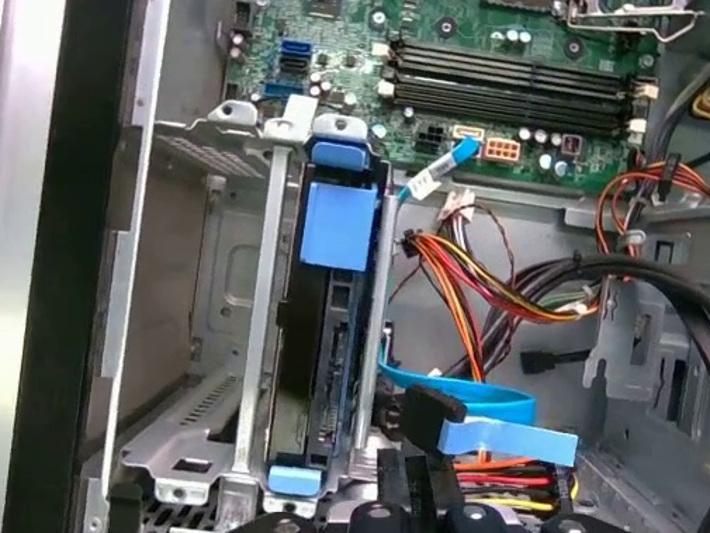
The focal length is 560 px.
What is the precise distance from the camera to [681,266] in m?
0.27

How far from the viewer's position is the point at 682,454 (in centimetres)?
25.0

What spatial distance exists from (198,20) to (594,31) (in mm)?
221

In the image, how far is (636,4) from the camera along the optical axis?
313mm

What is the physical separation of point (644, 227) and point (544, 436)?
0.696ft

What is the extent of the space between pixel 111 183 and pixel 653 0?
0.32 meters

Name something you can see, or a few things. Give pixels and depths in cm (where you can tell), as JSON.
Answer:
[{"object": "disk", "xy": [329, 339], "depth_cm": 18.6}, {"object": "flat blue cable", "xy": [495, 426]}]

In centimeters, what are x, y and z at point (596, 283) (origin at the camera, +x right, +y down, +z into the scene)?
(12.7, 0.9, 28.5)

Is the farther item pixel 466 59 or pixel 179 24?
pixel 466 59

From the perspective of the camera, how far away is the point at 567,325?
0.33 m

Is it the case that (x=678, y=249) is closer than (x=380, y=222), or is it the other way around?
(x=380, y=222)

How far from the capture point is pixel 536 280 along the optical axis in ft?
0.94

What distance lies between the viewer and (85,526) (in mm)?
174

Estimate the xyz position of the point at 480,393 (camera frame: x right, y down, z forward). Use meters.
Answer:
(0.049, 0.049, 0.214)

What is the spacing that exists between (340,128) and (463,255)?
114mm

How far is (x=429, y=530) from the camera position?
0.393ft

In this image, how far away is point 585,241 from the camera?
0.33 metres

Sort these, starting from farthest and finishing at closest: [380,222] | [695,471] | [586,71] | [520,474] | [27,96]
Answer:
1. [27,96]
2. [586,71]
3. [695,471]
4. [380,222]
5. [520,474]
